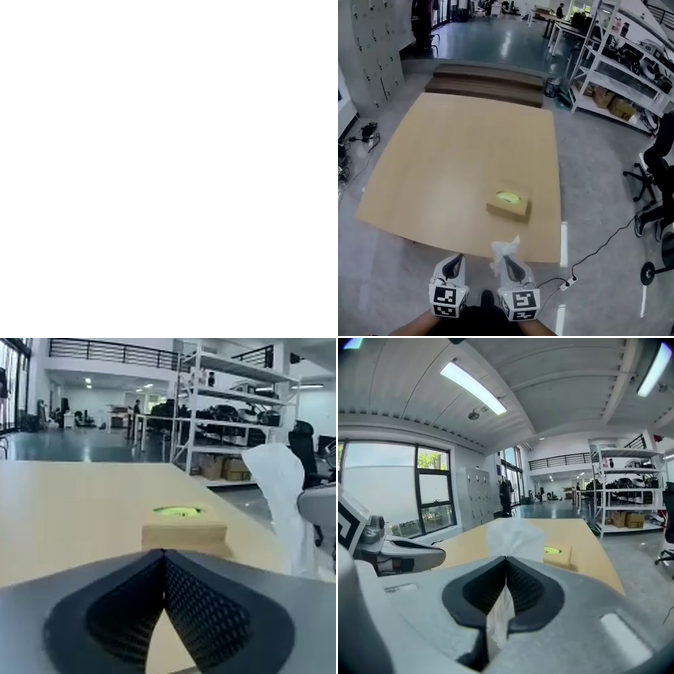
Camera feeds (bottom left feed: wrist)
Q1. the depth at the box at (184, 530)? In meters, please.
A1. It's about 0.377 m away.

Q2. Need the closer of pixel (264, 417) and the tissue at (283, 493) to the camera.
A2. Closer: the tissue at (283, 493)

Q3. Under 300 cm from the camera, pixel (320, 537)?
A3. yes

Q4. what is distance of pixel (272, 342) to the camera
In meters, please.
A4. Looks like 2.756 m.

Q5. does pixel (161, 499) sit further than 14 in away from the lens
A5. yes

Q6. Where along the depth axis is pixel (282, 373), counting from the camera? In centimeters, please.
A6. Approximately 245.8 cm.

